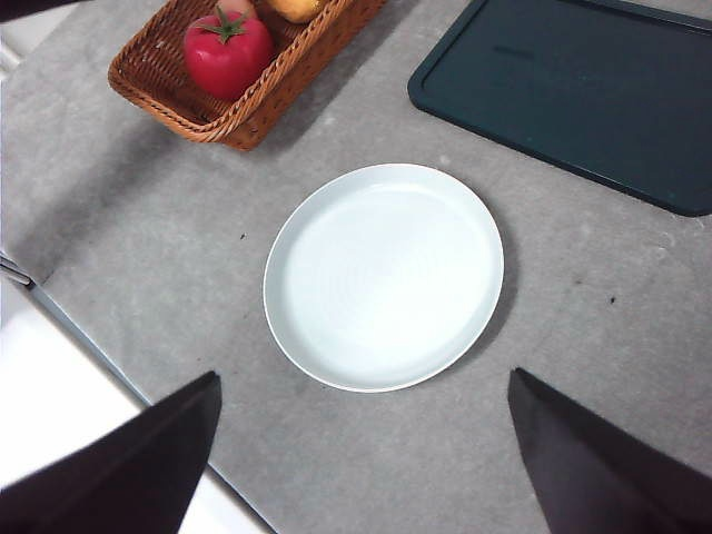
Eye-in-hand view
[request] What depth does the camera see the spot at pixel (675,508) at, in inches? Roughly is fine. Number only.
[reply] 3
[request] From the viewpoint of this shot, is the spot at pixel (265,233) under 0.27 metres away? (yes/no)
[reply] no
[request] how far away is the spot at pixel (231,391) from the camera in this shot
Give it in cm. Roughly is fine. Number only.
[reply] 39
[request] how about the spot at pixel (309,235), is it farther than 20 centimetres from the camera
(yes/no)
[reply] yes
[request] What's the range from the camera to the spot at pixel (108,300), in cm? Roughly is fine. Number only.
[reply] 46
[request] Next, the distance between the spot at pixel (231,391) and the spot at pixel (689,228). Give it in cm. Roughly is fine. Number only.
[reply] 35
